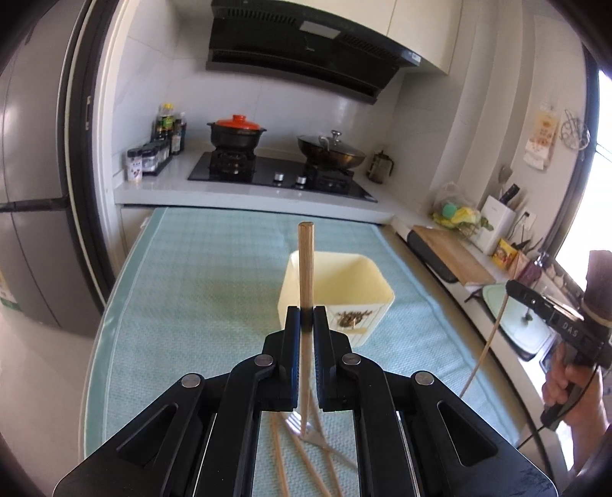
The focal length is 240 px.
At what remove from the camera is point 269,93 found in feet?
3.232

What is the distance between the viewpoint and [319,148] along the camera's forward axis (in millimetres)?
865

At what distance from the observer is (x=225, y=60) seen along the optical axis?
0.758 metres

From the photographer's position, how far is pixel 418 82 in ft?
3.038

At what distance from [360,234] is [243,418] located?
0.778 metres

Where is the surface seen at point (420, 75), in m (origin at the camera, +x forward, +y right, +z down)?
(0.901, 0.636, -0.977)

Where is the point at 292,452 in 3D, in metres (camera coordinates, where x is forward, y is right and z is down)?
(0.233, -0.015, 0.266)

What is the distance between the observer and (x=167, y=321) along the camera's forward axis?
0.349 meters

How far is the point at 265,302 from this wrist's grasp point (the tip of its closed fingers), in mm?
338

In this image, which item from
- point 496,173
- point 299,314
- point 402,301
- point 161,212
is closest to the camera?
point 299,314

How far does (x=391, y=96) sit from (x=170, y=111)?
1.205 metres

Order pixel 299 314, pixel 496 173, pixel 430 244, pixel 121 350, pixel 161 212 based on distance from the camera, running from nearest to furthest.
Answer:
pixel 299 314
pixel 121 350
pixel 161 212
pixel 430 244
pixel 496 173

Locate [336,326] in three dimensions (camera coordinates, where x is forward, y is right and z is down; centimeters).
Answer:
(34.2, 4.9, 11.0)

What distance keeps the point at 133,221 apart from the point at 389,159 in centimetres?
125.9

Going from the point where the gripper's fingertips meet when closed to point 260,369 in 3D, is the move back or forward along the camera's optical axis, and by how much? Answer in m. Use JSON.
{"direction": "back", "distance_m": 0.059}

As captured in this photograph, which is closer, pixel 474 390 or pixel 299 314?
pixel 299 314

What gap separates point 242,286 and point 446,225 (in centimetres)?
90.7

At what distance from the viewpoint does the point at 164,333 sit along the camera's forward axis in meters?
0.330

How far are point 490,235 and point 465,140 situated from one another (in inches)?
18.27

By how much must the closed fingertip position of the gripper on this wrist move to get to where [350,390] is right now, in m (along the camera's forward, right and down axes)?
(-0.064, 0.015, 0.010)

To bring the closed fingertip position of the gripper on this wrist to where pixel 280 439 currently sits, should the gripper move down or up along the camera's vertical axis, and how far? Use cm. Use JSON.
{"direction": "down", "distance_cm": 21.8}

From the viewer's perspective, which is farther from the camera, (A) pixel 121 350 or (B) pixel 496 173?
(B) pixel 496 173

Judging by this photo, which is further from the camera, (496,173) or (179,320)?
(496,173)

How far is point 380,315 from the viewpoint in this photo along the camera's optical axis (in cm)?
35.7

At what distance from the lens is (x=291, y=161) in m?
1.166

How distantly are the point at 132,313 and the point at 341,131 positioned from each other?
1.277m

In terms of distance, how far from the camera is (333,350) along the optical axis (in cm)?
8.4
